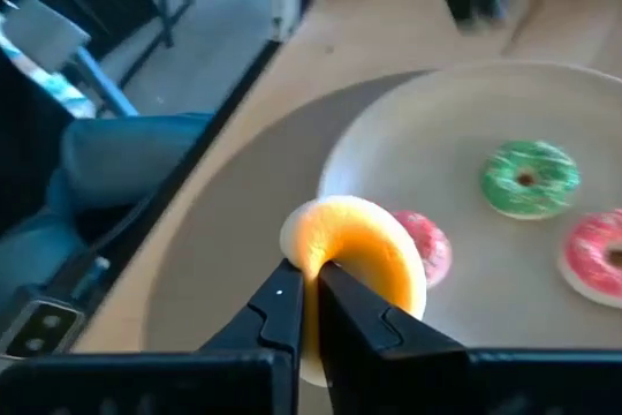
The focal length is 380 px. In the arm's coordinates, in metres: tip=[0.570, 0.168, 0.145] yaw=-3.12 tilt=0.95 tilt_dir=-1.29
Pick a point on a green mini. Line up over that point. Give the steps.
Green mini: pixel (529, 176)
Where the gripper would land: (310, 273)
Gap right in the picture: about 0.107 m
Gap up in the picture: about 0.090 m
Picture right, in the arm's axes = (cos(yaw), sin(yaw)) = (cos(-3.12), sin(-3.12)) = (-1.000, -0.022)
Picture up, in the arm's axes = (-sin(yaw), cos(yaw)) = (0.022, -1.000)
Move = gap right * picture right + gap up * picture up = 0.107 * (-1.000, -0.022) + 0.090 * (0.022, -1.000) = (-0.105, -0.092) m
Goal = tip + move = (0.570, 0.168) + (-0.105, -0.092) = (0.465, 0.076) m
Length of the move = sqrt((-0.105)^2 + (-0.092)^2) = 0.140 m
Lined up before the move (within 0.02 m)? 0.140 >= 0.02, so no
